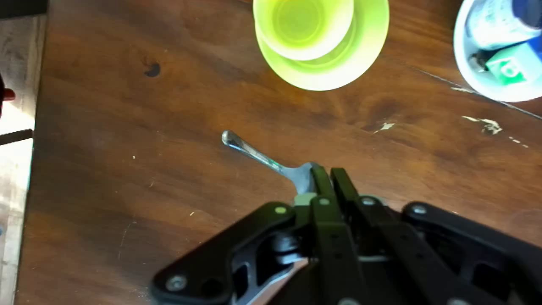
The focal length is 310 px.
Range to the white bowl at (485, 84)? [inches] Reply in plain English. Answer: Looking through the camera, the white bowl at (485, 84) is about 12.3 inches away.
